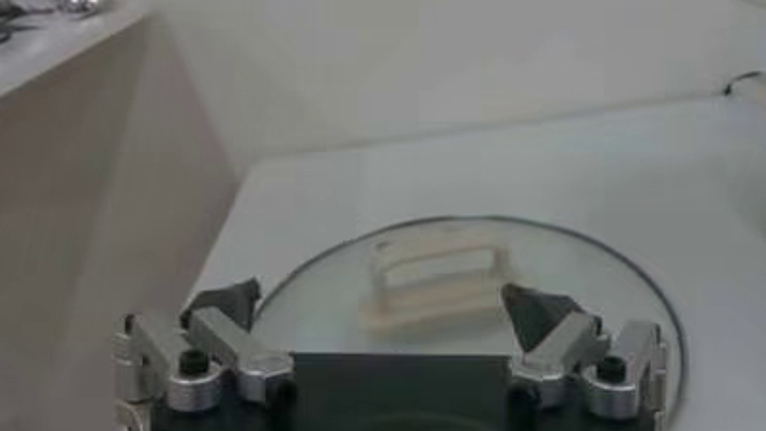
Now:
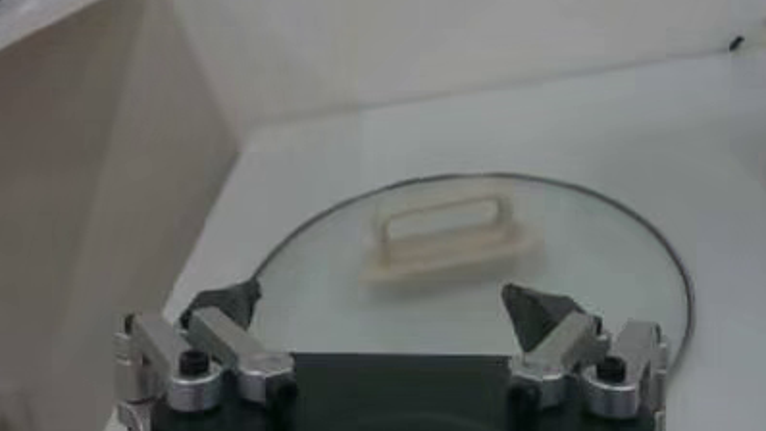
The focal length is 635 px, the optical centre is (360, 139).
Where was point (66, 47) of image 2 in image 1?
[71, 80]
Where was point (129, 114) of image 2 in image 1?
[132, 147]
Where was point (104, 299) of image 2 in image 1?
[102, 329]
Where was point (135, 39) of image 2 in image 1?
[140, 74]
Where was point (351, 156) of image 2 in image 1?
[351, 195]
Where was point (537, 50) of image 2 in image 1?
[536, 91]
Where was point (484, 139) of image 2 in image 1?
[482, 180]
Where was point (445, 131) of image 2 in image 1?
[444, 171]
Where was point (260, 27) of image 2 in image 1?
[263, 65]
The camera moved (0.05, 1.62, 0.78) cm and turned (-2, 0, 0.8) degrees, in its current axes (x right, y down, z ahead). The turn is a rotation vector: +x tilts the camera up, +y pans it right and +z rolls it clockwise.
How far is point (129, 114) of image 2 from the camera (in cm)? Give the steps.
Match in image 1: (132, 147)
Lens distortion: small
Without the rotation = (132, 147) rotated by (2, 0, -0.8) degrees = (132, 128)
Parallax in y = 128 − 114 = 14 px
Pixels from centre = 128 − 139 = -11 px
Depth = (focal length × move down − pixels from centre × move ahead) / parallax = (635 × 1.62 − (-11) × 0.78) / 14 = (1028.7 − (-8.58)) / 14 = 1037.28 / 14 = 74.1 cm
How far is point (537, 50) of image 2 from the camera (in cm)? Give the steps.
Match in image 1: (536, 91)
Lens distortion: small
Without the rotation = (536, 91) rotated by (2, 0, -0.8) degrees = (536, 66)
Parallax in y = 66 − 50 = 16 px
Pixels from centre = 66 − 139 = -73 px
Depth = (focal length × move down − pixels from centre × move ahead) / parallax = (635 × 1.62 − (-73) × 0.78) / 16 = (1028.7 − (-56.94)) / 16 = 1085.64 / 16 = 67.9 cm
